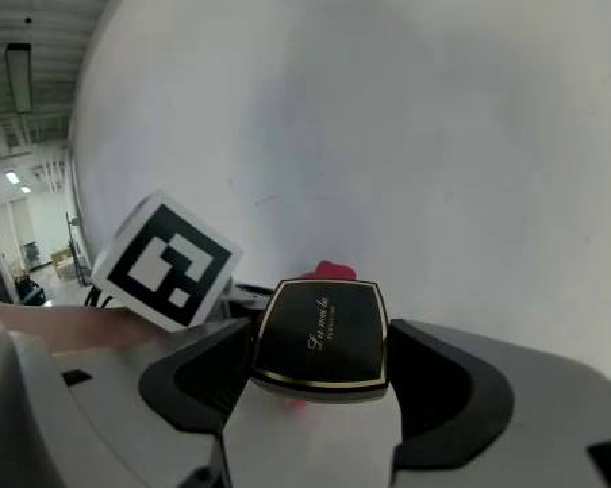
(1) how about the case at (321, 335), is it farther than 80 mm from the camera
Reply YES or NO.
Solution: YES
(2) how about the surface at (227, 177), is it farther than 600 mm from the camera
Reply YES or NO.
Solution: NO
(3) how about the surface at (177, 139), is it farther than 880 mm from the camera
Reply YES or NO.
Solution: NO
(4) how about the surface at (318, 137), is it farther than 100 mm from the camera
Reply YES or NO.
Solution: YES
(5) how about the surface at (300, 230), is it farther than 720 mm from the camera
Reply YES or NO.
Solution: NO
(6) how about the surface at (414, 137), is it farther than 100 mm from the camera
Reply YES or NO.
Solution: YES
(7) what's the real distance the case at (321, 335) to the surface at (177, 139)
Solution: 474 mm
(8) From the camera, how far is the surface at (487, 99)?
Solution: 133 mm
